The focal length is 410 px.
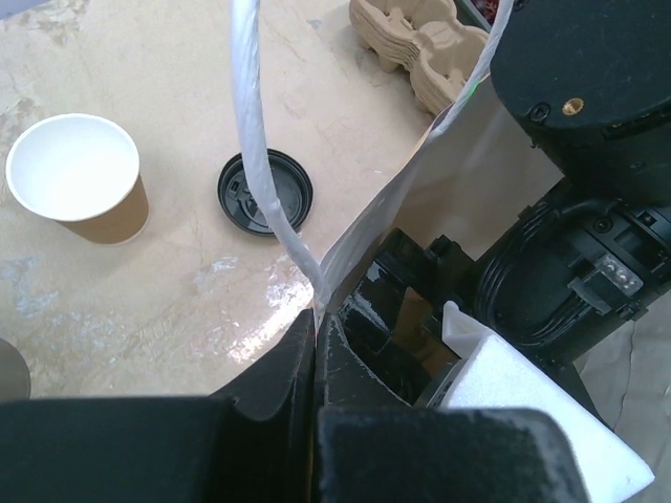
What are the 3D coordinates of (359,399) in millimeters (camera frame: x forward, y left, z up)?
(75, -3, -27)

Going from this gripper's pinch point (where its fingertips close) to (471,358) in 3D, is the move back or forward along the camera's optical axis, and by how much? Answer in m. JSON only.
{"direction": "back", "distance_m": 0.047}

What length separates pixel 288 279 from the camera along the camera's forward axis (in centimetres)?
39.5

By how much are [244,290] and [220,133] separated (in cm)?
17.3

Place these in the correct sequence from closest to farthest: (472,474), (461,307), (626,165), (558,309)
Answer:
1. (472,474)
2. (626,165)
3. (558,309)
4. (461,307)

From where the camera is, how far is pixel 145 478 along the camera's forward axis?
0.03 metres

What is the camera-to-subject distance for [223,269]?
385 millimetres

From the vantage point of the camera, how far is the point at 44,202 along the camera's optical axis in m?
0.30

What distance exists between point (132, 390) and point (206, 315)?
84 millimetres

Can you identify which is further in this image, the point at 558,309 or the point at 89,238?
the point at 89,238

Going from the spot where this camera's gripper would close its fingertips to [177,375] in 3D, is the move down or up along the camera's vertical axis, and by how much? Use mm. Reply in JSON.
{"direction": "down", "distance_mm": 79}

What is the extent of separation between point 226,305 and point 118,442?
14.03 inches

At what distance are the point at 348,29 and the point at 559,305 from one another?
47.5 centimetres

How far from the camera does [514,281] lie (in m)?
0.16

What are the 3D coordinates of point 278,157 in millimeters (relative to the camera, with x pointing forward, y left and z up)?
(415, 65, 99)

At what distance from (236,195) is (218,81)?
0.476 ft

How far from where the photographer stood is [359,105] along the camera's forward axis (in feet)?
1.56

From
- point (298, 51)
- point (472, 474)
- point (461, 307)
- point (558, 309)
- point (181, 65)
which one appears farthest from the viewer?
point (298, 51)

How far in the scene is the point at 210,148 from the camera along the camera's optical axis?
422mm

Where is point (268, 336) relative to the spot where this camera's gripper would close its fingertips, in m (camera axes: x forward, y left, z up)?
(0.226, 0.059, -0.051)

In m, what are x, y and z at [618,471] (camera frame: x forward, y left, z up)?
(0.094, -0.064, -0.050)

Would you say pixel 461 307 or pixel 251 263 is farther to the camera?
pixel 251 263

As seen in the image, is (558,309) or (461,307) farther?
(461,307)

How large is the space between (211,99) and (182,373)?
28.6 centimetres

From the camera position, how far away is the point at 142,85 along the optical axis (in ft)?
1.41

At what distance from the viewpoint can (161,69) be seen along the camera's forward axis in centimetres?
44.1

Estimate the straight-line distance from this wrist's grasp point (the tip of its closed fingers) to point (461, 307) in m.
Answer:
0.06
